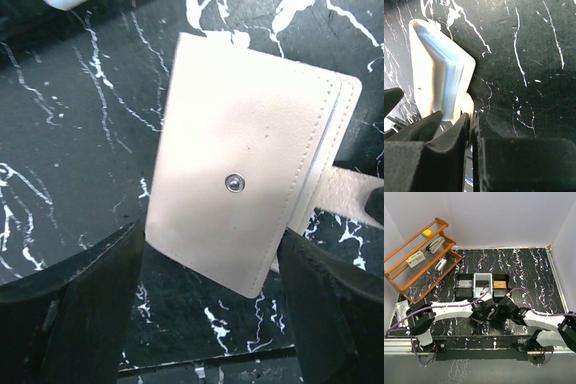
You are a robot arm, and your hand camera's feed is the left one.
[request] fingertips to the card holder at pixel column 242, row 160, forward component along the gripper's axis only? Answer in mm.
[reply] about 12mm
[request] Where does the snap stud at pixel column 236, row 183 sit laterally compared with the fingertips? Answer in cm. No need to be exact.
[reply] right 1cm
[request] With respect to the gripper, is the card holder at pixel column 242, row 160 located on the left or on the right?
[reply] right
